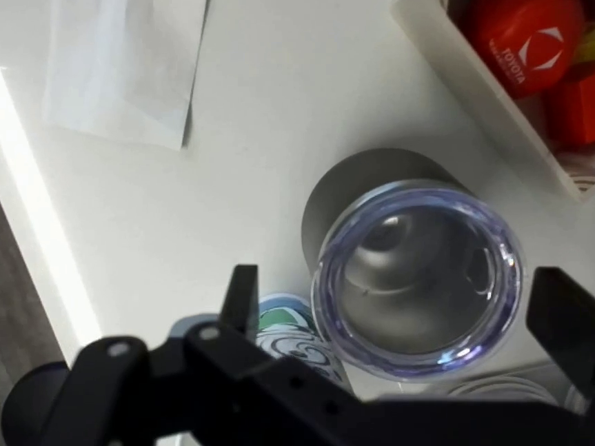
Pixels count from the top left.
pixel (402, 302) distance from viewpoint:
25.0 centimeters
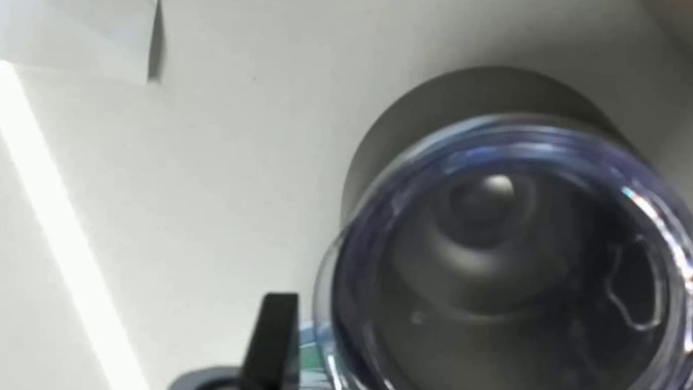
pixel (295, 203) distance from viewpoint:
28.4 centimeters
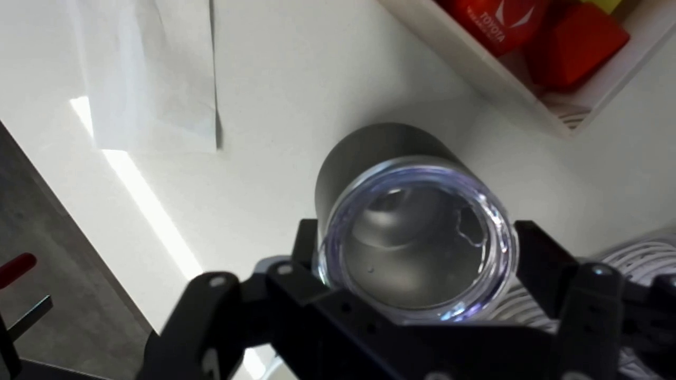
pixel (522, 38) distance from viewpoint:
20.9 centimeters
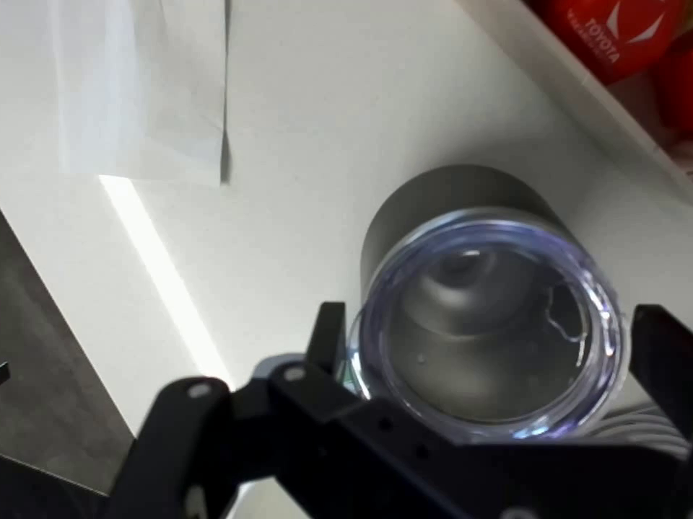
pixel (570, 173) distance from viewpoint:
25.7 centimeters
